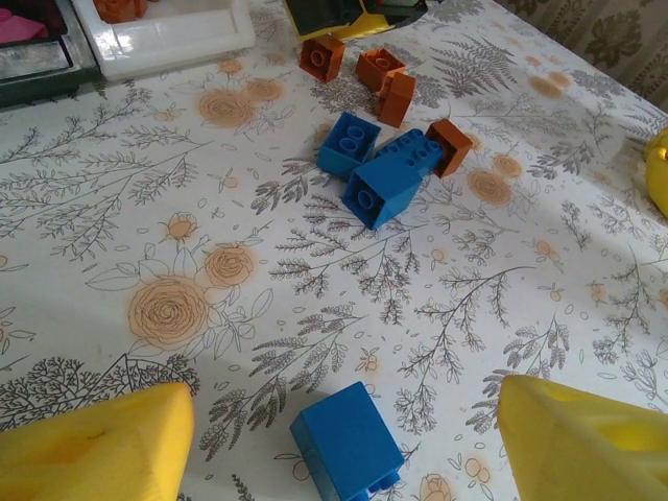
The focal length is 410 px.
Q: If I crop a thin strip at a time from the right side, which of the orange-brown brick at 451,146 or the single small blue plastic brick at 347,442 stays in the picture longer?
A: The single small blue plastic brick
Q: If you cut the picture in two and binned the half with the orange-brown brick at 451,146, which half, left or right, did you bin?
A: Right
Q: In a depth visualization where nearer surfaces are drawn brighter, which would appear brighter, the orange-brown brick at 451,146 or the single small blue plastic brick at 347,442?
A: The single small blue plastic brick
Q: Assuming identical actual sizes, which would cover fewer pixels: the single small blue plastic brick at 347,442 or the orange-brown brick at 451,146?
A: The orange-brown brick
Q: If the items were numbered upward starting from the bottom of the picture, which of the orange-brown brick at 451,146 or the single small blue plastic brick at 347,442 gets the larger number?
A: The orange-brown brick
